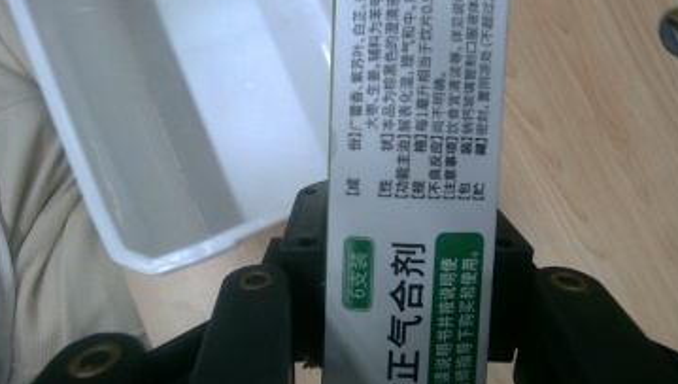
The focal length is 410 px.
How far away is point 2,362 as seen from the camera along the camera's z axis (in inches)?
13.15

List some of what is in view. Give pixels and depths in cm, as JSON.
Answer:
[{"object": "box", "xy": [414, 112], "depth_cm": 7.0}, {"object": "bin", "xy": [184, 122], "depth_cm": 32.0}]

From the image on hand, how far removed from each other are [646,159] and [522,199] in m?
0.119

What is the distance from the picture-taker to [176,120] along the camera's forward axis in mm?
320

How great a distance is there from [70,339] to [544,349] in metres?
0.386

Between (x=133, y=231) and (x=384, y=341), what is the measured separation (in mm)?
173

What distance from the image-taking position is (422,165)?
0.070 metres

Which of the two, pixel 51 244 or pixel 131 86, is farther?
pixel 51 244

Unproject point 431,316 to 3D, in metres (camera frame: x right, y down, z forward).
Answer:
(0.016, 0.022, 0.072)

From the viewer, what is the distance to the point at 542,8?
354 mm

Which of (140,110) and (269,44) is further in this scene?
(269,44)

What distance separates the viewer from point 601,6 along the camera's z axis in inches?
14.10

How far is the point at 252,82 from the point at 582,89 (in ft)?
0.914

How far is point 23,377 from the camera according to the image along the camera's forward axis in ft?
1.119

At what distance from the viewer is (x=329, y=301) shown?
0.073 metres

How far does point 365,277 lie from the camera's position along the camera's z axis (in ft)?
0.236

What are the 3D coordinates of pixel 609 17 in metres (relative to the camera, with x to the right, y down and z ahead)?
(0.239, -0.154, 0.357)

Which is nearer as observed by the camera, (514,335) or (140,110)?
(514,335)
